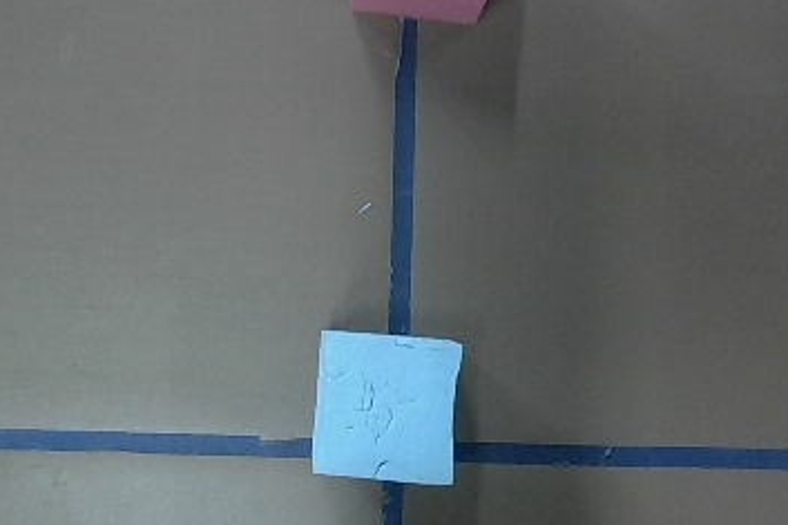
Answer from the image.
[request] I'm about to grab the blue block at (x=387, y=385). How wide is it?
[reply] about 5.5 centimeters
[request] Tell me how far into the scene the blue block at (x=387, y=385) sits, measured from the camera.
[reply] about 42.8 centimeters
